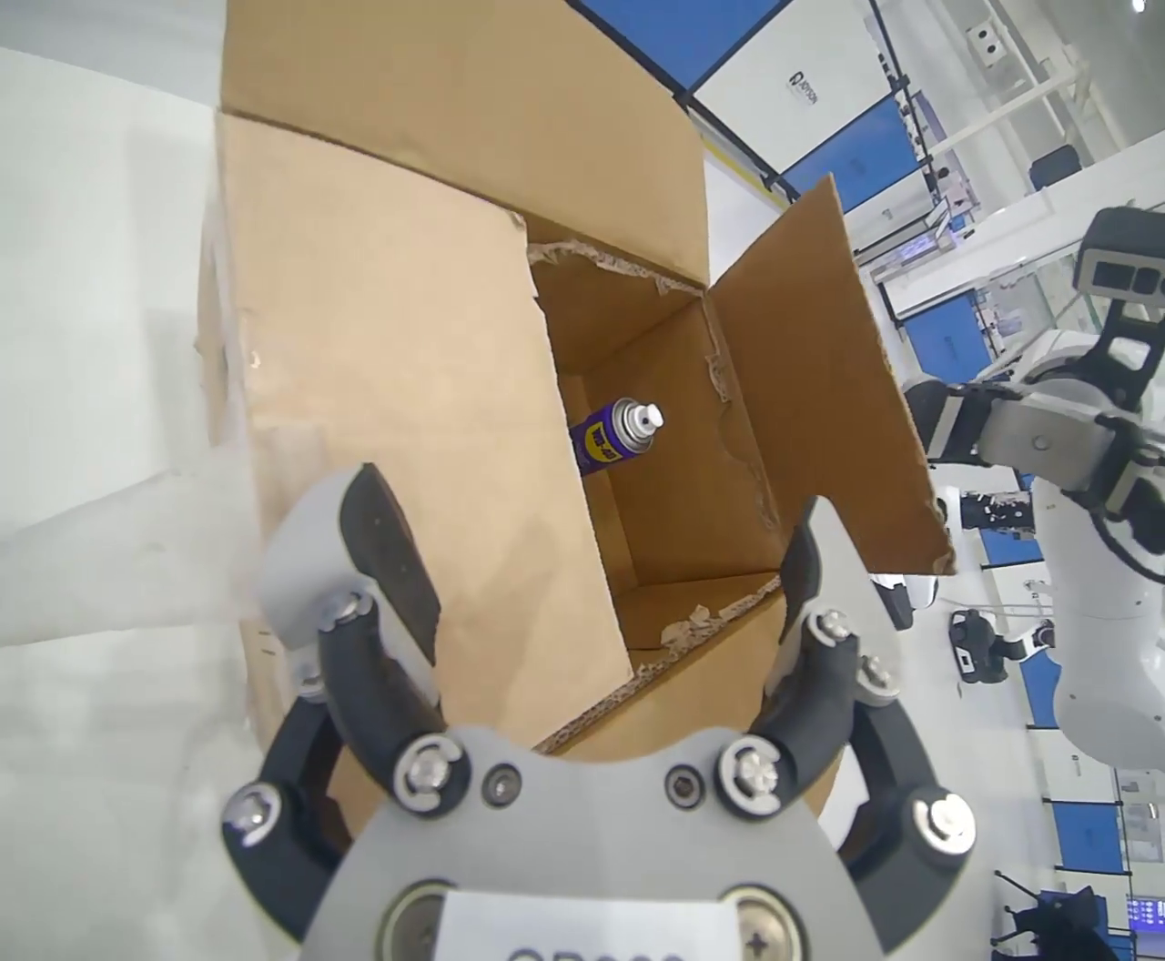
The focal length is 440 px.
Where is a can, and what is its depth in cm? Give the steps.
Location: (612, 439)
Edge pixels: (606, 404), (627, 460)
Apparent span = √((627 − 606)² + (460 − 404)²) = 60 px
True span ≈ 4.4 cm
Distance from the camera = focal length × true span ÷ apparent span = 440 × 4.4 ÷ 60 = 32.3 cm
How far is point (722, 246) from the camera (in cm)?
238.4
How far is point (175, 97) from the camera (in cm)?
25.9
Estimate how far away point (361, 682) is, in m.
0.069
